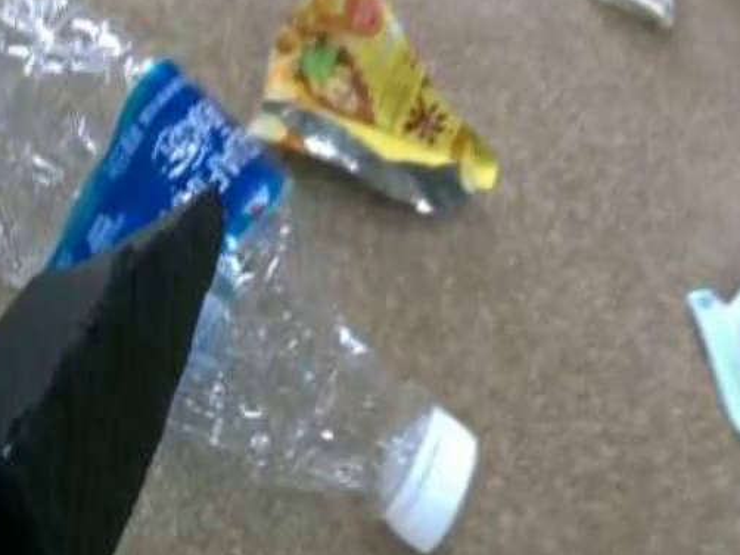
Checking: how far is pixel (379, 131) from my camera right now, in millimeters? Approx. 307 mm.
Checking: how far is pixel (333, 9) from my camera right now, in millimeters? Approx. 311 mm.
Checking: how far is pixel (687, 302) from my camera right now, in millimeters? Approx. 346 mm.
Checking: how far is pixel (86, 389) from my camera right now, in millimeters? Approx. 87 mm.
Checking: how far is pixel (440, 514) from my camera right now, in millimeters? Approx. 231 mm.
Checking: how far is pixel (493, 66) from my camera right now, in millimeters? Approx. 395 mm.
